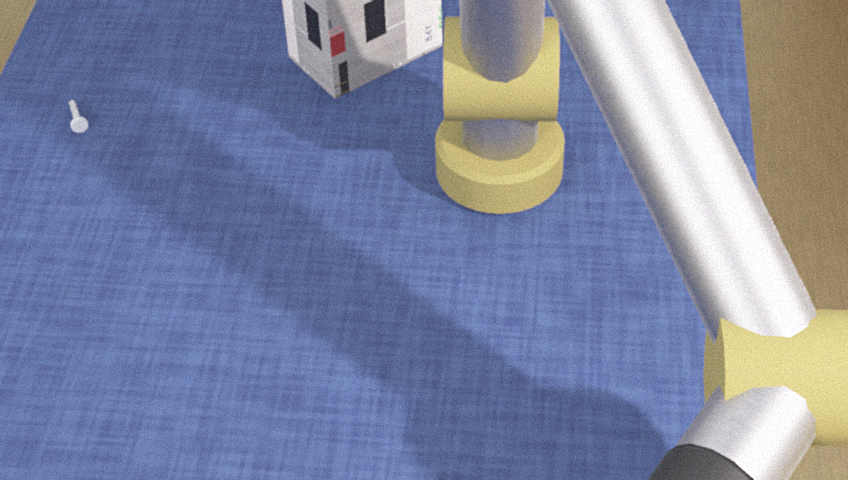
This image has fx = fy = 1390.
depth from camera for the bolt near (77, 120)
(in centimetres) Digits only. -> 99.9
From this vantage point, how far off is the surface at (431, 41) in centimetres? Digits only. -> 105.4
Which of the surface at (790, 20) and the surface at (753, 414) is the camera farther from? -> surface at (790, 20)
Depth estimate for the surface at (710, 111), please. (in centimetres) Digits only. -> 66.6
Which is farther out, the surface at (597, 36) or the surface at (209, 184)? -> surface at (209, 184)
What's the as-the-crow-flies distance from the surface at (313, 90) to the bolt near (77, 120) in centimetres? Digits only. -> 17.3
